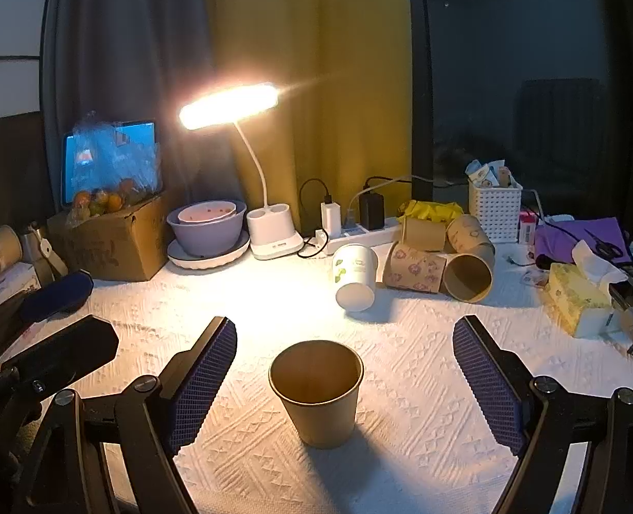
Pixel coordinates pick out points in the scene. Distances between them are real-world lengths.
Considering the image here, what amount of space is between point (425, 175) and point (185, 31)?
1.953 ft

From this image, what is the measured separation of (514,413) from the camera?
0.203 ft

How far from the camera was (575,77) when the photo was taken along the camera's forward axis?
620 mm

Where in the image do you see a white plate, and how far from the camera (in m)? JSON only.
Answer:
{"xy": [210, 261], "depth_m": 0.555}

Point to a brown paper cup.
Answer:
(317, 398)

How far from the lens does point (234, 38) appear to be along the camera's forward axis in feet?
1.523

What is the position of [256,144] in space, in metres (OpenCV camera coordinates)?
(-0.119, -0.214, 0.576)

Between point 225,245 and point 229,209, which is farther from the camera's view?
point 229,209

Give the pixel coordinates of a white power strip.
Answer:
(365,235)

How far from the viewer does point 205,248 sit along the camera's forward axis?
0.575 meters

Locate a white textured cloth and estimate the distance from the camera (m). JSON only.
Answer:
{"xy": [401, 477], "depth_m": 0.208}

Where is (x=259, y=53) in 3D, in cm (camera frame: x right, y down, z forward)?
(-11.2, -36.3, 48.1)

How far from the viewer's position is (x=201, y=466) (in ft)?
0.743

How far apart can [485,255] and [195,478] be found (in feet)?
1.461

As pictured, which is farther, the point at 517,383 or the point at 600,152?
the point at 600,152

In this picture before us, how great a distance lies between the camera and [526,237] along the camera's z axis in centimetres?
52.3

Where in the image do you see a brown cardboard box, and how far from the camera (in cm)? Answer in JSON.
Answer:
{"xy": [110, 245], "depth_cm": 50.0}

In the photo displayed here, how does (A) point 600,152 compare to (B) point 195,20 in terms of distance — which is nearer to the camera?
(B) point 195,20

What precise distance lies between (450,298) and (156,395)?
42.7 centimetres

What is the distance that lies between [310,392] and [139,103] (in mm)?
682

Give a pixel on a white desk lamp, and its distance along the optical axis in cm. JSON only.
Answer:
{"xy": [272, 235], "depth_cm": 63.6}

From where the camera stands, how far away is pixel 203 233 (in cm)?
55.3

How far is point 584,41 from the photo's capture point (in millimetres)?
561
